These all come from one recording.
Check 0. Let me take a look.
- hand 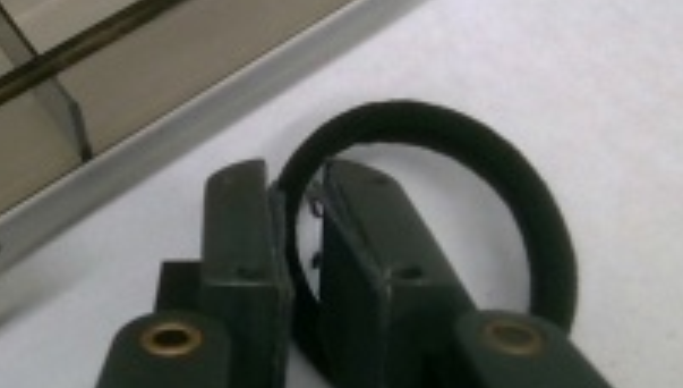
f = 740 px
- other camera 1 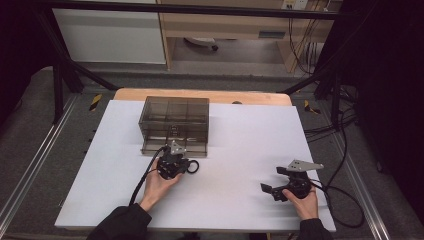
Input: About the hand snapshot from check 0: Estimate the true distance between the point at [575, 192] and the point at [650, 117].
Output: Around 2.3 cm.
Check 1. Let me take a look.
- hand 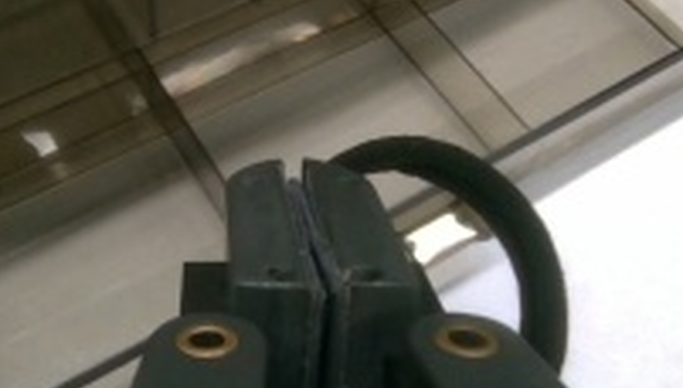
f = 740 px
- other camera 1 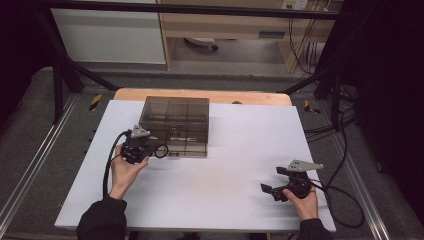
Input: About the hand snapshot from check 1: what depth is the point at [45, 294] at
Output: Around 16.7 cm.
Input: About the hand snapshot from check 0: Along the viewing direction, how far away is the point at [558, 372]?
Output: Around 6.5 cm.
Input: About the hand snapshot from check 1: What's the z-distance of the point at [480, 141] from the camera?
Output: Around 20.9 cm.
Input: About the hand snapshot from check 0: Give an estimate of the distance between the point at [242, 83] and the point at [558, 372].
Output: Around 8.2 cm.
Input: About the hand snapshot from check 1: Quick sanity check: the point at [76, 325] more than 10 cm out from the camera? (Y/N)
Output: Y.
